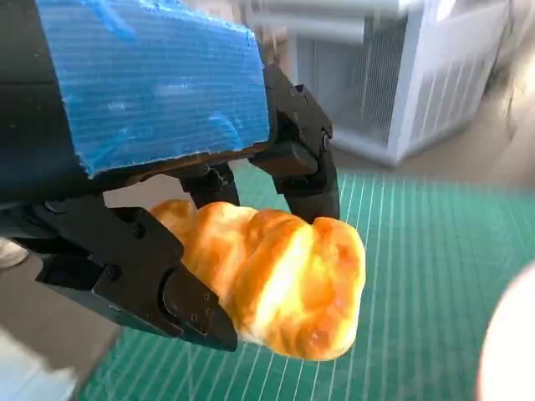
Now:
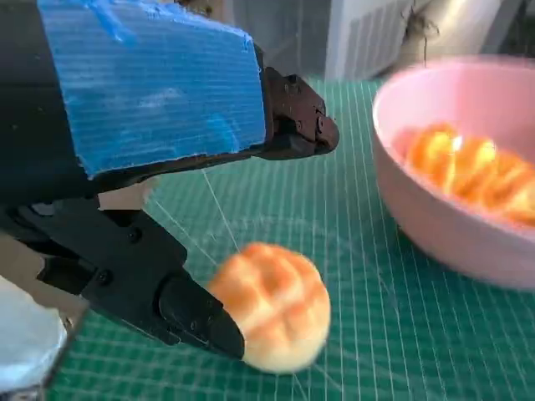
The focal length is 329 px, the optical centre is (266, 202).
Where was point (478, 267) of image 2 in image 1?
out of view
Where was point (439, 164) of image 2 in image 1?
out of view
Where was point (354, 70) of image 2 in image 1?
[421, 131]
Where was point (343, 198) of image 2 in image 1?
out of view
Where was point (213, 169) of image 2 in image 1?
hidden
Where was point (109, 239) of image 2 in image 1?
on the gripper
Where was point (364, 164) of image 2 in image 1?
[430, 348]
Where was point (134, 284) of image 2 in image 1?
on the gripper
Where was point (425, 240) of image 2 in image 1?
out of view
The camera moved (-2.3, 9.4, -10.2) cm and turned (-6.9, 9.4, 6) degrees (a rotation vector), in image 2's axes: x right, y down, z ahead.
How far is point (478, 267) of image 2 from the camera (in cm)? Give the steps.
Same point in image 1: out of view, so can't triangulate
Estimated depth ≈ 18.8 cm
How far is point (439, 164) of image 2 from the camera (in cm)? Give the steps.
Same point in image 1: out of view, so can't triangulate
Estimated depth ≈ 23.2 cm
